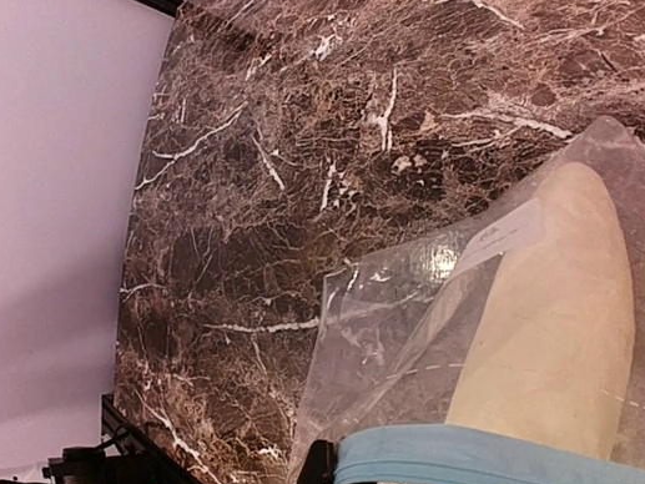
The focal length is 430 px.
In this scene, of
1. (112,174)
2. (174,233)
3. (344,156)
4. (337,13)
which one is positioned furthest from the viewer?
(112,174)

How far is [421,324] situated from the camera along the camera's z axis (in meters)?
0.271

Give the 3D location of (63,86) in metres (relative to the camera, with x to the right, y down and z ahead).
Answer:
(-0.428, -0.253, 0.582)

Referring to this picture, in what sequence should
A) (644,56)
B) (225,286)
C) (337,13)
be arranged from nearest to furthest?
(644,56) < (337,13) < (225,286)

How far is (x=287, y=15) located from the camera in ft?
1.405

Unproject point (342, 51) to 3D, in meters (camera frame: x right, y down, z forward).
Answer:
(0.017, -0.171, 0.359)

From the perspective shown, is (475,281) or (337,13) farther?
(337,13)

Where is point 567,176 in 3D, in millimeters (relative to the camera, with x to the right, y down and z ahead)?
(129, -35, 199)

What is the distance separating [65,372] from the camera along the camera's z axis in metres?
0.584

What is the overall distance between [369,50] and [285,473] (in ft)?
1.211

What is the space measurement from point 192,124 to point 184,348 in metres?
0.284

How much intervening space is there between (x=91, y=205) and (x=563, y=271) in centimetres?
66.8

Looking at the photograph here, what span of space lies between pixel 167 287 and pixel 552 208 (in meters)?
0.446

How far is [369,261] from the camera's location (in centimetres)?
30.8

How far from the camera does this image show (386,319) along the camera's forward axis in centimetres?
29.1

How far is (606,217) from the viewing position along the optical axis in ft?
0.589

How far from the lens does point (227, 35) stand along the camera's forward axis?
511 millimetres

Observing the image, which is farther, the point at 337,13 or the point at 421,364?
the point at 337,13

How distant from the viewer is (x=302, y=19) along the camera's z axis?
40.7 centimetres

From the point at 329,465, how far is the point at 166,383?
1.531 ft

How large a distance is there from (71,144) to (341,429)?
59.6cm

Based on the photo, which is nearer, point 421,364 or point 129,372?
point 421,364

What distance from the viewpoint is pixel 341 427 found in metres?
0.301
